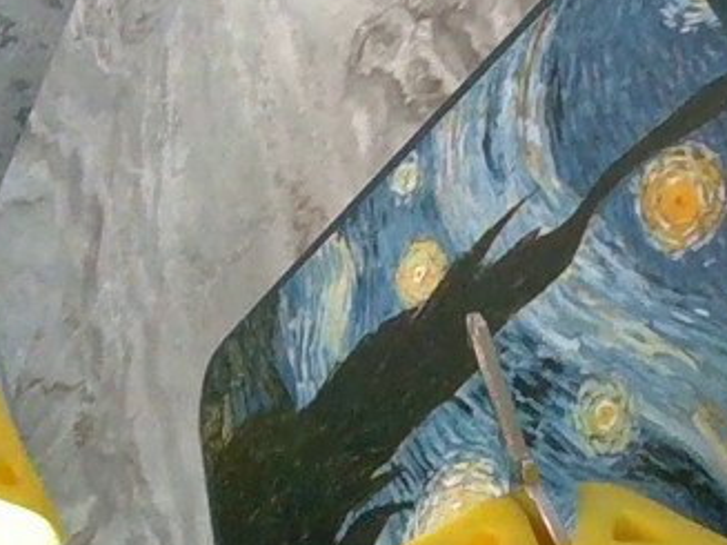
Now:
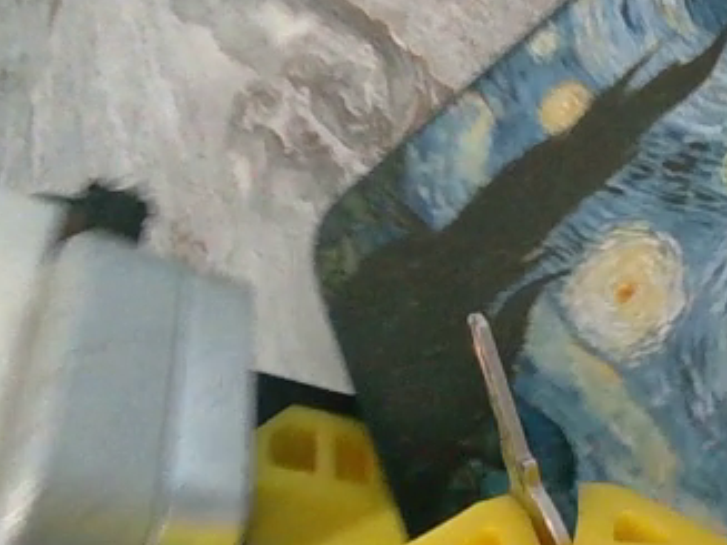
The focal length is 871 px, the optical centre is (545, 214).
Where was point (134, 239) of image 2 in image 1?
moved
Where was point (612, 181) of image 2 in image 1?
moved
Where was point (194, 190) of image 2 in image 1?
[313, 146]
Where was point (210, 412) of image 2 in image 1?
moved
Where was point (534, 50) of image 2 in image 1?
moved
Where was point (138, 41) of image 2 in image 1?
out of view
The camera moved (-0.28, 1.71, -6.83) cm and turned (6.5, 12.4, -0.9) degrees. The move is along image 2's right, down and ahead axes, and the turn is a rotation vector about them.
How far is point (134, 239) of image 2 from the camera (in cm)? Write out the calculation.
In image 1: it moved, so can't triangulate
Estimated depth ≈ 10.7 cm
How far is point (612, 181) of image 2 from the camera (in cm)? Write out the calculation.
In image 1: it moved, so can't triangulate
Estimated depth ≈ 15.7 cm
